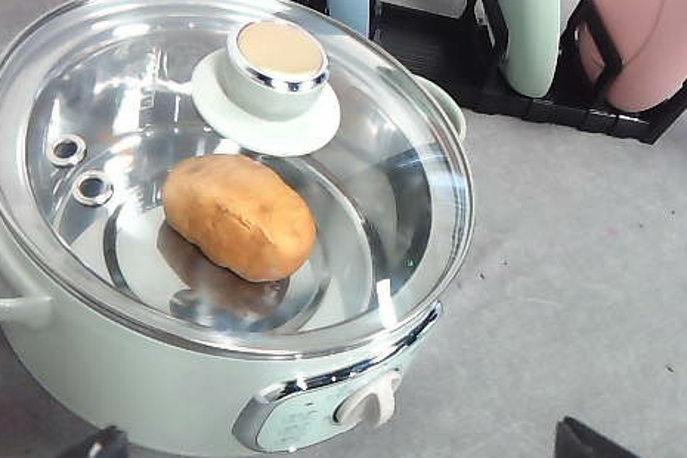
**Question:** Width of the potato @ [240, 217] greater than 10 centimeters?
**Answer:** no

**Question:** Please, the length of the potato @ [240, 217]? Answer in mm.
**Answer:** 91

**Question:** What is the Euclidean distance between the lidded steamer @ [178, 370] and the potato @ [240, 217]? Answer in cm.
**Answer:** 11

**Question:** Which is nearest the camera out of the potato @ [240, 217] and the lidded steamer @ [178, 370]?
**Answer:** lidded steamer

